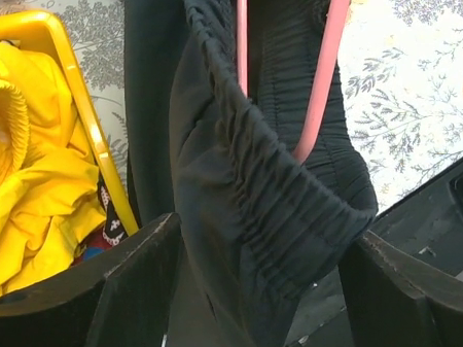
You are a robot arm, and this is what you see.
How far off are the gripper fingertips from the yellow basket @ (38, 31)? (Unit: centimeters) Answer: 27.8 centimeters.
